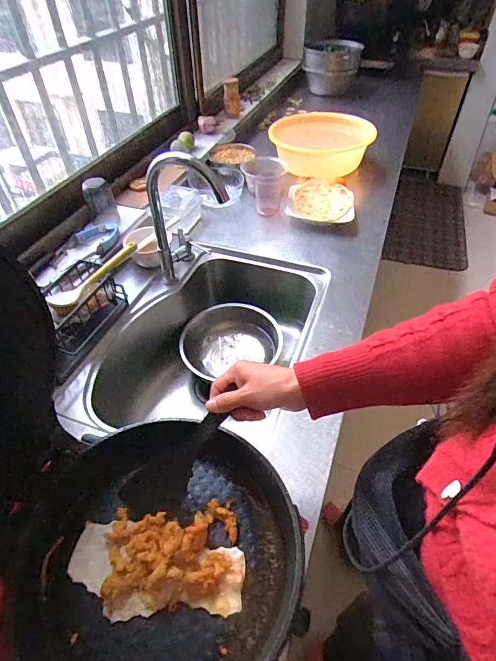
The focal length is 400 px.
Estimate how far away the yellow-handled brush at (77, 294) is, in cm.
77.8
